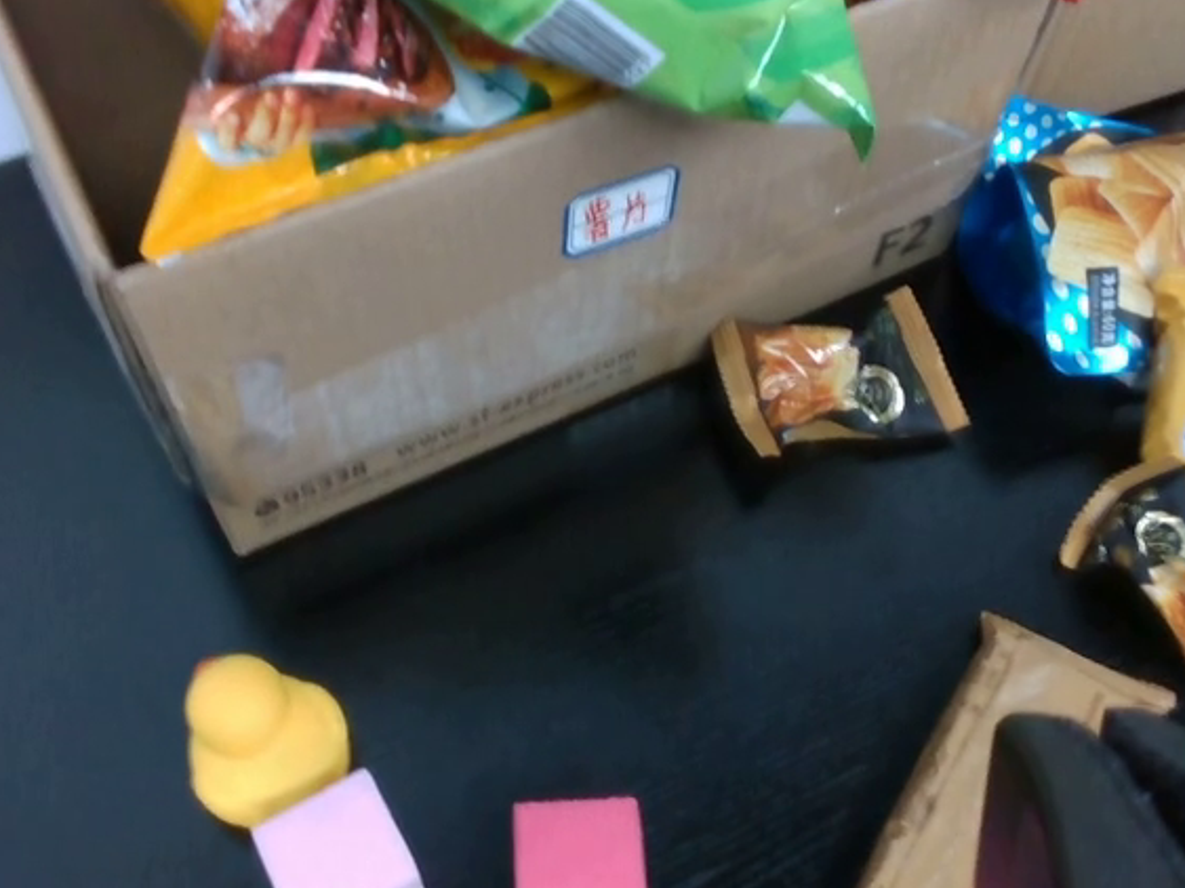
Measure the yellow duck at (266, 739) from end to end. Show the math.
Actual size ≈ 4.6 cm
Edges: (190, 745), (345, 733)
Size in the image = √((345 − 190)² + (745 − 733)²) = 155 px
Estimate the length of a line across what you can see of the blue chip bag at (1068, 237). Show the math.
Actual size ≈ 7.1 cm
Edges: (961, 229), (1138, 243)
Size in the image = √((1138 − 961)² + (243 − 229)²) = 178 px
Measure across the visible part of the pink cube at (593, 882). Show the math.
Actual size ≈ 3.7 cm
Edges: (517, 886), (645, 880)
Size in the image = √((645 − 517)² + (886 − 880)²) = 128 px
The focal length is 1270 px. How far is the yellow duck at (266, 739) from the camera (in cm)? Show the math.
Depth = focal length × actual size ÷ size in the image = 1270 × 4.6 ÷ 155 = 37.7 cm
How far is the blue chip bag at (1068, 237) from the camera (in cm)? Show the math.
Depth = focal length × actual size ÷ size in the image = 1270 × 7.1 ÷ 178 = 50.7 cm
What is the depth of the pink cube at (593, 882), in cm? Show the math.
Depth = focal length × actual size ÷ size in the image = 1270 × 3.7 ÷ 128 = 36.7 cm
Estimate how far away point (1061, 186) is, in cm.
48.0
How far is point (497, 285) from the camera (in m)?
0.391
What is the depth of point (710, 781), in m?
0.412
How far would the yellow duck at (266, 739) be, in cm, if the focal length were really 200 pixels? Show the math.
Depth = focal length × actual size ÷ size in the image = 200 × 4.6 ÷ 155 = 5.9 cm
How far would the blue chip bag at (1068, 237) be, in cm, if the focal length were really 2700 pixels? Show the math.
Depth = focal length × actual size ÷ size in the image = 2700 × 7.1 ÷ 178 = 107.7 cm
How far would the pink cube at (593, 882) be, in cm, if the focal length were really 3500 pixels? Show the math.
Depth = focal length × actual size ÷ size in the image = 3500 × 3.7 ÷ 128 = 101.2 cm
